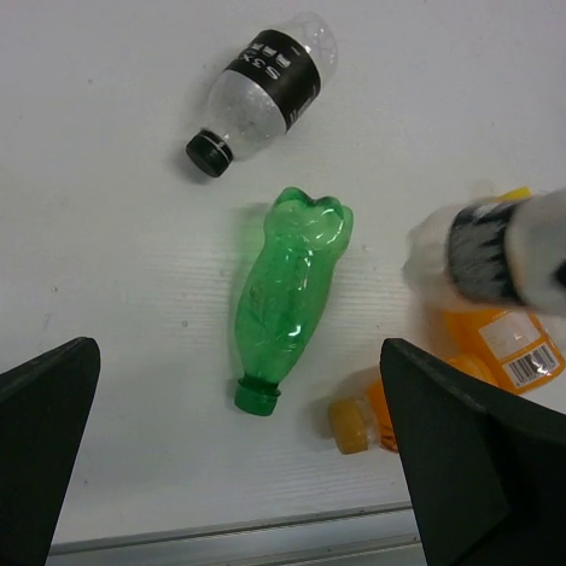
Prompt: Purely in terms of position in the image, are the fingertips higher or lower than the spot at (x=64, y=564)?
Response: Higher.

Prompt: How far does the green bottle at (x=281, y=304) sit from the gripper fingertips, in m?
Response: 0.160 meters.

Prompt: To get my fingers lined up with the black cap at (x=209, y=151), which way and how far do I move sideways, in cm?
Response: Left: 2.6 centimeters.

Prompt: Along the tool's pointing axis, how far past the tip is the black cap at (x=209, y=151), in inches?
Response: 7.8 inches.

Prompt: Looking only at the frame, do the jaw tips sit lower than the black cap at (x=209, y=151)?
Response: Yes.

